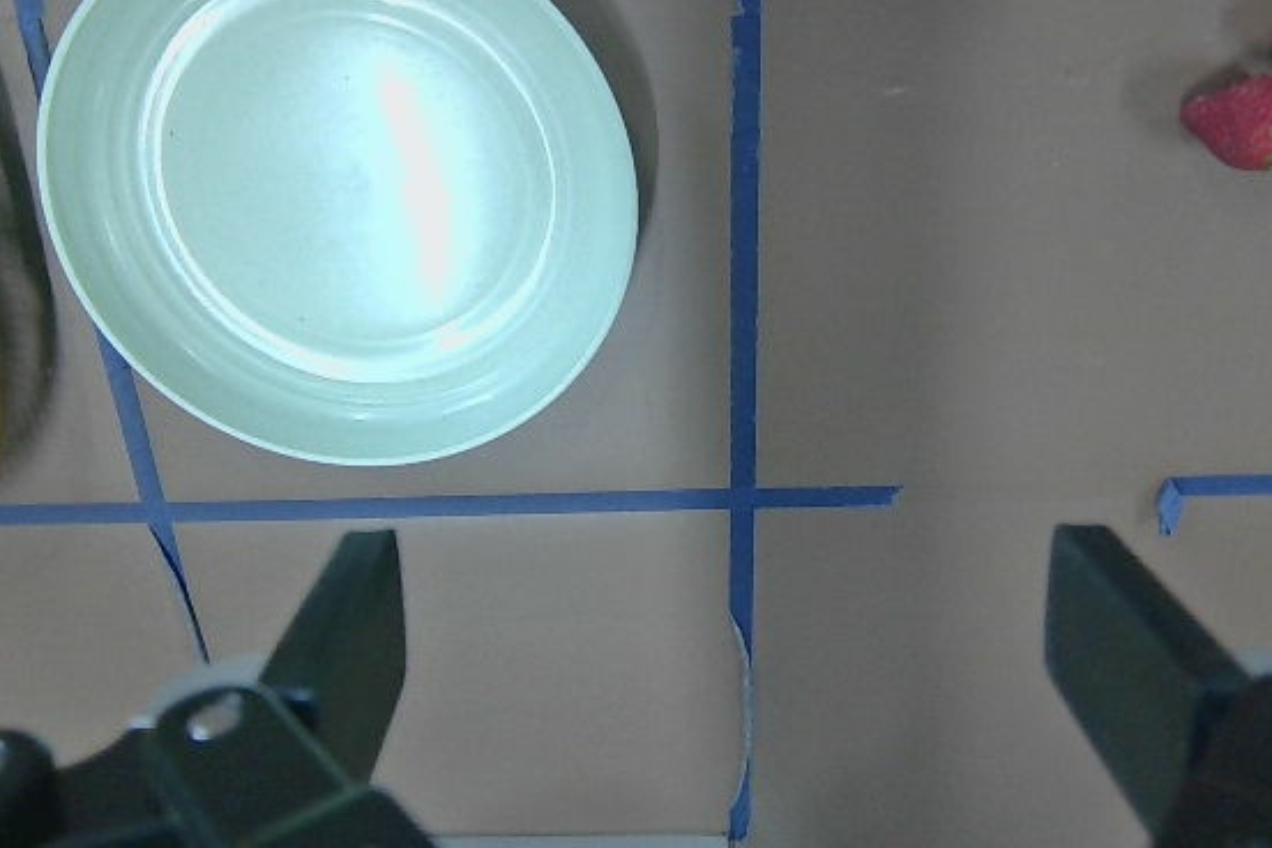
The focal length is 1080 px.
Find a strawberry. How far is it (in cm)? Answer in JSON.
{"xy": [1250, 123], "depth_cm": 34.0}
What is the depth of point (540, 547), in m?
0.441
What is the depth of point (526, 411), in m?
0.384
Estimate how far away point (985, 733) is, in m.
0.481
